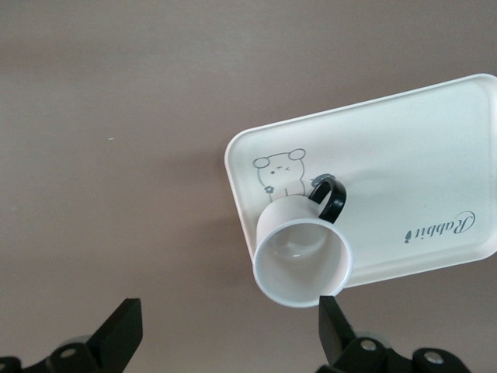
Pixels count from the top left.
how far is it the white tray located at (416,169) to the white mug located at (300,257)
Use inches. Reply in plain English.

The estimated distance from the white mug located at (300,257) to the white tray located at (416,169) is 6.7 inches.

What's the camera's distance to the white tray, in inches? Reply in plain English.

The distance from the camera to the white tray is 13.5 inches.

